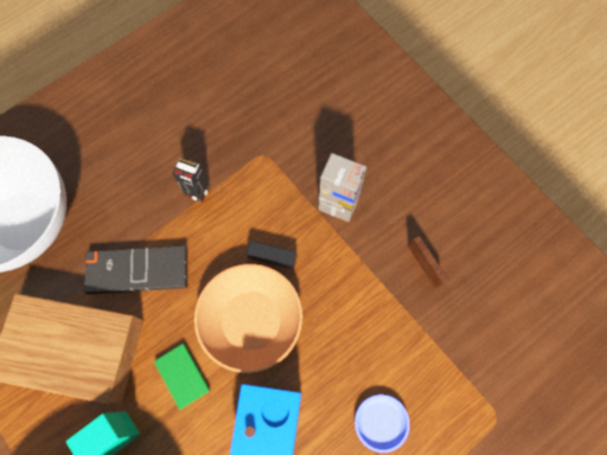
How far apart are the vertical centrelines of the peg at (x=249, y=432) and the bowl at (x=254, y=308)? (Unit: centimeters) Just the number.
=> 11
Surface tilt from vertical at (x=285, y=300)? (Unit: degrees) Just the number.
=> 42
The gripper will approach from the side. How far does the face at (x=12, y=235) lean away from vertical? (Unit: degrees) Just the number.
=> 90
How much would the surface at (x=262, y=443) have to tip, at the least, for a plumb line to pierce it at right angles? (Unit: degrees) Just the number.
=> 0
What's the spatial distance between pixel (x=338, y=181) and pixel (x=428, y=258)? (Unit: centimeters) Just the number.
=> 13
